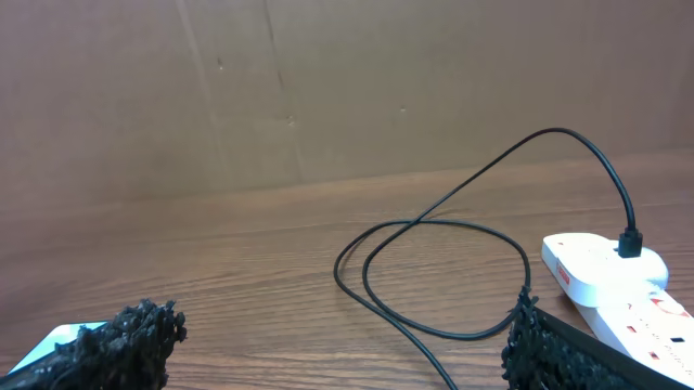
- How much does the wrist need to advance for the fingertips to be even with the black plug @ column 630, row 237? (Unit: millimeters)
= 157
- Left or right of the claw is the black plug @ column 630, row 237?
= right
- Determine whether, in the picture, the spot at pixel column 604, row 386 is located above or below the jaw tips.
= below
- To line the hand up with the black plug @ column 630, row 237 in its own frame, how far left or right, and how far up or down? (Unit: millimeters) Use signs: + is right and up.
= 217, -69
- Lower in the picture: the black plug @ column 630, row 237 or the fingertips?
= the fingertips
